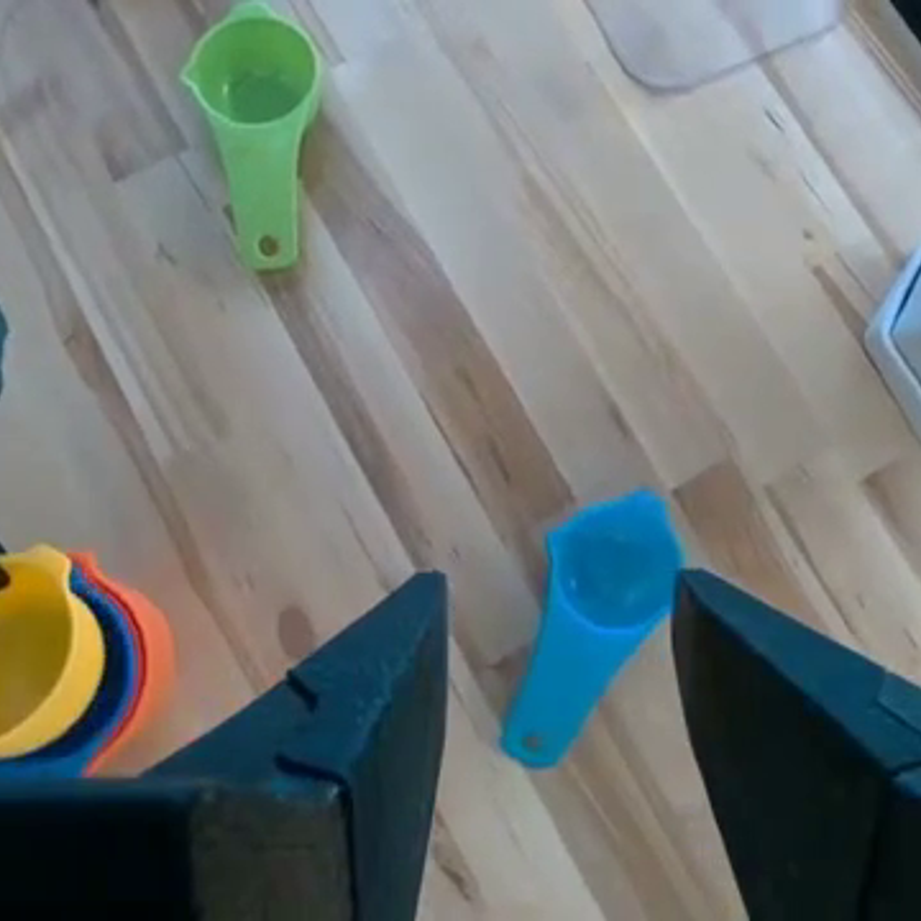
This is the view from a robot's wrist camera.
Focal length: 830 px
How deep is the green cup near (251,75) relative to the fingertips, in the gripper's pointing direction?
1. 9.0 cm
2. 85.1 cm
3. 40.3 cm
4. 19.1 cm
3.
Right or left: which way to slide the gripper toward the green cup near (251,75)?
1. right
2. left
2.
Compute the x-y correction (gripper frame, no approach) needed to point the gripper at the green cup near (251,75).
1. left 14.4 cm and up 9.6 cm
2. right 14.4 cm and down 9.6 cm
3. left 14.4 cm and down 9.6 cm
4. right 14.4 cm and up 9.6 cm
1.
